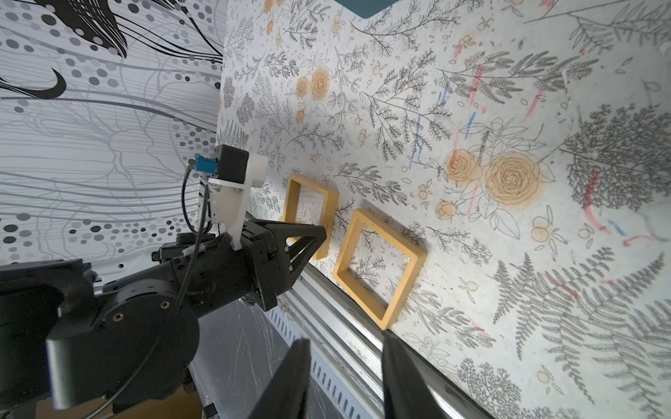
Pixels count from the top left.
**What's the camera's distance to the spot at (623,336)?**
16.2 centimeters

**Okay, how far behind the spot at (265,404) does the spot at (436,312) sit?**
18.6 centimeters

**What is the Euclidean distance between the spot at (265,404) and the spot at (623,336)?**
22.7 centimeters

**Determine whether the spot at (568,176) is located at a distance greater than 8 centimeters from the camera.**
yes

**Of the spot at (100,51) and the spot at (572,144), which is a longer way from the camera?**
the spot at (100,51)

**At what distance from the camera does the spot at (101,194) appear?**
59.5 centimeters

